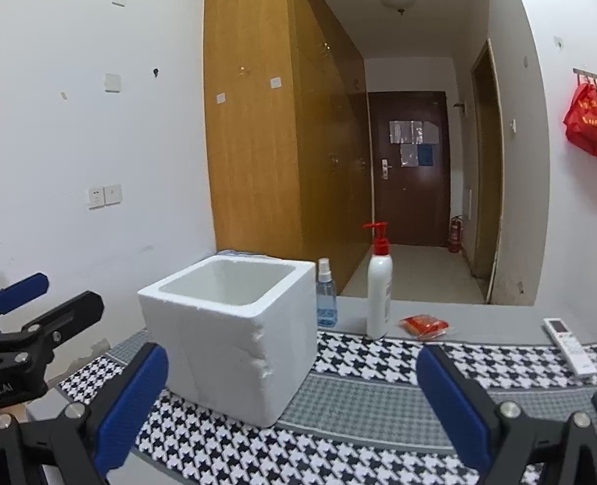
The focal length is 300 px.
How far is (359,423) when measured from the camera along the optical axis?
1.036 feet

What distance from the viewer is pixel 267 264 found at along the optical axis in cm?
44.2

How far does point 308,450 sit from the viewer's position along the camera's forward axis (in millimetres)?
279

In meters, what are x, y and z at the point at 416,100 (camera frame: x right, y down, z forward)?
(1.534, -1.866, 3.419)

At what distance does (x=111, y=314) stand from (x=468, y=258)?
3.237 metres

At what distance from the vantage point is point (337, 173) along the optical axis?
2287 millimetres

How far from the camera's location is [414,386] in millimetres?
369

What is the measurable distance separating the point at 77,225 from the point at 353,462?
49.39 inches

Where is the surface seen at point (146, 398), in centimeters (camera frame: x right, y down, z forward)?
(-5.1, 5.2, 8.3)

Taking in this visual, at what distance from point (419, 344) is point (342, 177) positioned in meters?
2.136

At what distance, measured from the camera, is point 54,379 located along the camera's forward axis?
834 millimetres

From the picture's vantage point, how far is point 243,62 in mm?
1519

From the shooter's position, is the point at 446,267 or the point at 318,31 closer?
the point at 318,31

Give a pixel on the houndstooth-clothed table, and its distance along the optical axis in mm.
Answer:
(340, 456), 267 mm

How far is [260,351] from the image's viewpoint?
28.9 cm

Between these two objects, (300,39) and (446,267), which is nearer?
(300,39)

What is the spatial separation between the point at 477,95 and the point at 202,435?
3069 millimetres

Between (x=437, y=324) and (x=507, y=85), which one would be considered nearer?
(x=437, y=324)
